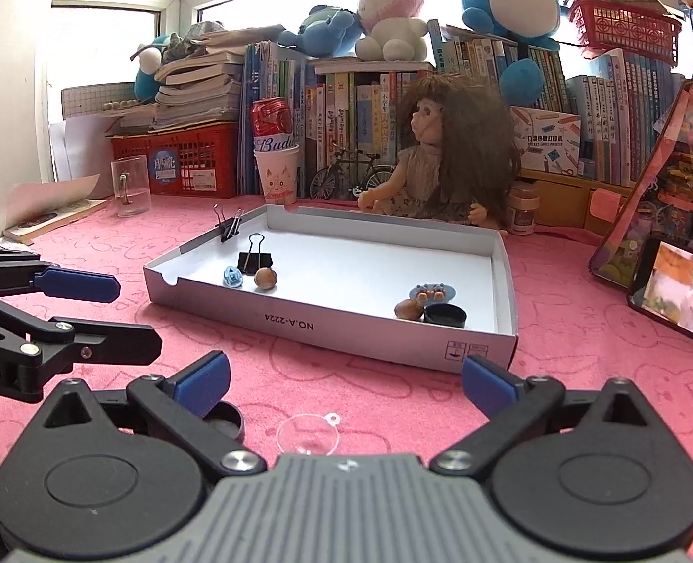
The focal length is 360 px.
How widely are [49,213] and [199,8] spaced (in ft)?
2.295

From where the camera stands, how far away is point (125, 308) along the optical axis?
29.3 centimetres

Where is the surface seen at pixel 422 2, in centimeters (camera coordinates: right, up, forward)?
(14.1, 51.7, 53.3)

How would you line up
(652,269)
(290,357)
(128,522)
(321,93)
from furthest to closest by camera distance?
1. (321,93)
2. (652,269)
3. (290,357)
4. (128,522)

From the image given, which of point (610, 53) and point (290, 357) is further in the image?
point (610, 53)

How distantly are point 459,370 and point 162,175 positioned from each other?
0.746m

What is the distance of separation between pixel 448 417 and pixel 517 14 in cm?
62.5

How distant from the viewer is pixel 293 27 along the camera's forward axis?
2.054 ft

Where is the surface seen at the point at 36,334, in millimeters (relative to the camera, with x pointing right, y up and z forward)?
(-119, -22, 103)

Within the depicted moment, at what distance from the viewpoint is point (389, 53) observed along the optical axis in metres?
0.537

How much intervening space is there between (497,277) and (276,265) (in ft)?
0.735

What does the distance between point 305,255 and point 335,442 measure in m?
0.255

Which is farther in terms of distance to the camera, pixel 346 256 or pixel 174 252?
pixel 346 256

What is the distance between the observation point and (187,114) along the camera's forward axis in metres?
0.626

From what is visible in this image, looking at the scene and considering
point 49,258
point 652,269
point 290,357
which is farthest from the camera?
point 49,258

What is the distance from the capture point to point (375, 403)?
21.0 centimetres

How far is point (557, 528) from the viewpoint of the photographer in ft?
0.120

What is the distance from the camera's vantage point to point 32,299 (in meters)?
0.294

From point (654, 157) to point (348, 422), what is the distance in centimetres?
37.5

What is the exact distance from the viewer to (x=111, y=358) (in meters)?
0.136

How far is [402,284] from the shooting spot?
34.6 centimetres

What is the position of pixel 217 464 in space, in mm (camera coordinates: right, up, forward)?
(-22, -32, 55)

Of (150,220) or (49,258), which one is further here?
(150,220)
